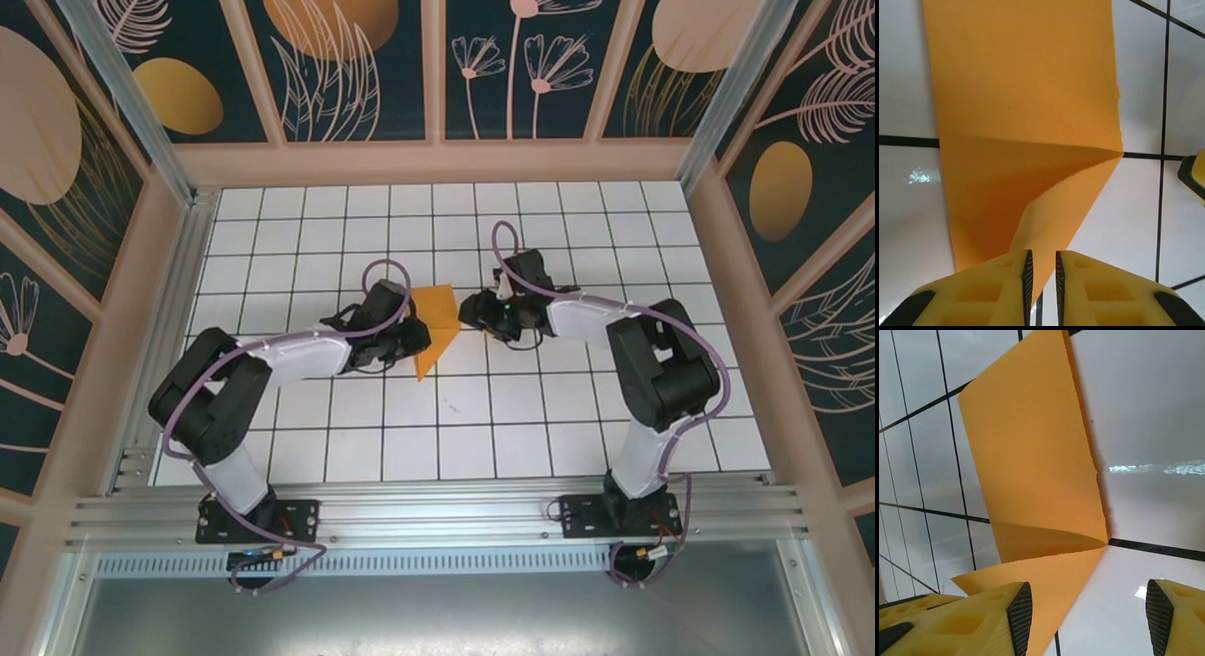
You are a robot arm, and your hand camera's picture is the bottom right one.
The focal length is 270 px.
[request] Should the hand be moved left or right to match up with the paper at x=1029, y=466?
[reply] left
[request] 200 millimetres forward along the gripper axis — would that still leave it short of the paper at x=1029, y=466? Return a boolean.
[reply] false
